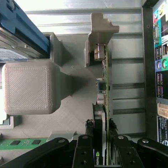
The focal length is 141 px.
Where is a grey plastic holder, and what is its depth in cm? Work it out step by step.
Location: (26, 88)
Edge pixels: (35, 59), (38, 114)
Size in pixels = √((38 − 35)² + (114 − 59)²) = 55 px
Actual size ≈ 2.9 cm
Depth = focal length × actual size ÷ size in pixels = 141 × 2.9 ÷ 55 = 7.4 cm
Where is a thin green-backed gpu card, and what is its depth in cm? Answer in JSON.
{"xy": [103, 100], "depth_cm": 15.2}
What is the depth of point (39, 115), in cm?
21.2
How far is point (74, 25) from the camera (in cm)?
21.9
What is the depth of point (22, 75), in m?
0.073
